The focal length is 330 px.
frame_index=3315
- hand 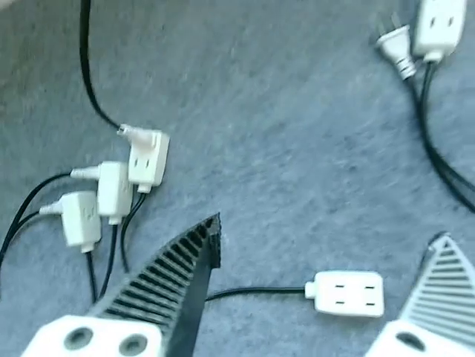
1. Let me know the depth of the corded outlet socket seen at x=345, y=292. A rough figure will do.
10 inches.
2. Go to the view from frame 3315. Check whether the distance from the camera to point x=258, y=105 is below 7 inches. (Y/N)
N.
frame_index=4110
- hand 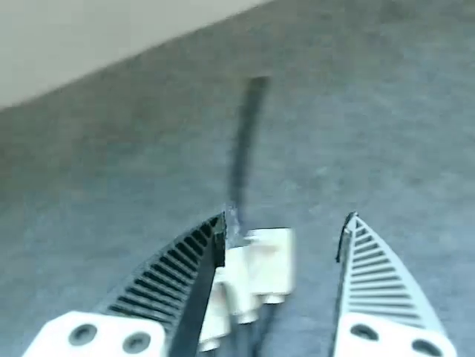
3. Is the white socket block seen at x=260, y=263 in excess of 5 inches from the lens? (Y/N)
Y.
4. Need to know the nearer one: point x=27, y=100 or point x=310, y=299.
Point x=310, y=299.
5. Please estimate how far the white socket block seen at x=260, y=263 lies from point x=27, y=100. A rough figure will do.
15 inches.
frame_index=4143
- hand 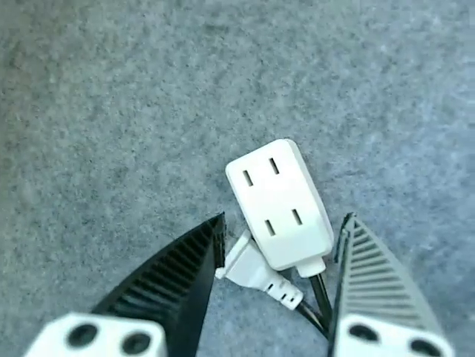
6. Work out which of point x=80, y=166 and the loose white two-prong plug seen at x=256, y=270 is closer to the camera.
The loose white two-prong plug seen at x=256, y=270.
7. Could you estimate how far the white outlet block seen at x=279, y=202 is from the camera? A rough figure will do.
5 inches.
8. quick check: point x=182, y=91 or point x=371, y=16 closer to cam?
Point x=371, y=16.
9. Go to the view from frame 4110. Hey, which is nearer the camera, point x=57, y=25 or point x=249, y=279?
Point x=249, y=279.
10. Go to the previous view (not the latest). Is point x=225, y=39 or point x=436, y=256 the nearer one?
Point x=436, y=256.
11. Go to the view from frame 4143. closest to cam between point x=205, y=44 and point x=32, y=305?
Point x=205, y=44.
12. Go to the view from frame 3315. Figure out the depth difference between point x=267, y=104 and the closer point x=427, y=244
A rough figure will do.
2 inches.
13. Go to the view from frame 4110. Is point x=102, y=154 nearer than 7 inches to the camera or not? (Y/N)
N.
